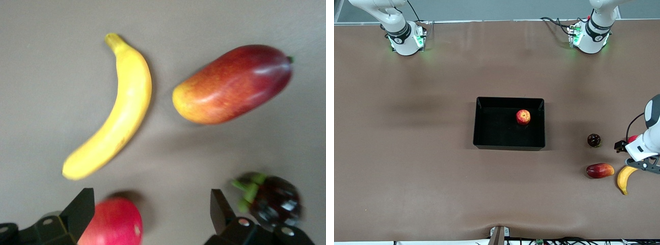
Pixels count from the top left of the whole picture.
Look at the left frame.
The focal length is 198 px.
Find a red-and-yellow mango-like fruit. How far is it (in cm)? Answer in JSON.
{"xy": [233, 84], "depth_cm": 18.1}
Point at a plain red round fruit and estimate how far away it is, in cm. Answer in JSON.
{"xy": [113, 225], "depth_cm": 22.2}
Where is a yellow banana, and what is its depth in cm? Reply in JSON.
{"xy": [116, 113], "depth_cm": 22.0}
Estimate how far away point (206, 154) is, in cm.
25.4
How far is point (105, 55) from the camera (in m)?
0.248
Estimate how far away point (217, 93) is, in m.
0.187
